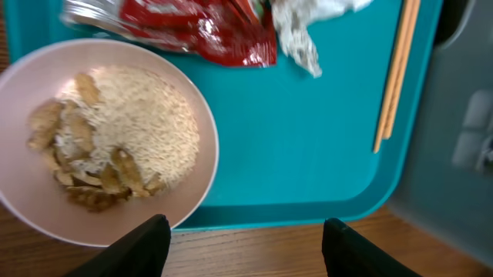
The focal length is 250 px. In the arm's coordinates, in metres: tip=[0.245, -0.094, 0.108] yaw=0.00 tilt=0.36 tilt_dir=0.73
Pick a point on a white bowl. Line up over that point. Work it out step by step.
White bowl: at (33, 79)
Spot straight below the gripper: (215, 167)
Error right in the image ~ -0.097 m
Error up in the image ~ 0.056 m
Image right, in the arm's axes = (cos(yaw), sin(yaw)) = (cos(0.00), sin(0.00)) = (1.000, 0.000)
Image up, in the arm's axes = (-sin(yaw), cos(yaw)) = (0.000, 1.000)
Move = error right * image right + error up * image up = -0.097 * (1.000, 0.000) + 0.056 * (0.000, 1.000) = (-0.097, 0.056) m
Goal = tip + move = (0.245, -0.094) + (-0.097, 0.056) = (0.148, -0.038) m
Length of the move = sqrt((-0.097)**2 + 0.056**2) = 0.112 m
Lined up before moving (within 0.02 m)? 0.112 >= 0.02, so no
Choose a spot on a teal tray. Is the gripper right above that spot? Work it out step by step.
Teal tray: at (302, 175)
Spot straight below the gripper: (215, 167)
Error right in the image ~ 0.085 m
Error up in the image ~ -0.028 m
Image right, in the arm's axes = (cos(yaw), sin(yaw)) = (cos(0.00), sin(0.00)) = (1.000, 0.000)
Image up, in the arm's axes = (-sin(yaw), cos(yaw)) = (0.000, 1.000)
Move = error right * image right + error up * image up = 0.085 * (1.000, 0.000) + (-0.028) * (0.000, 1.000) = (0.085, -0.028) m
Goal = tip + move = (0.245, -0.094) + (0.085, -0.028) = (0.330, -0.122) m
Length of the move = sqrt(0.085**2 + (-0.028)**2) = 0.089 m
Lined up (within 0.02 m)? 0.089 >= 0.02, so no
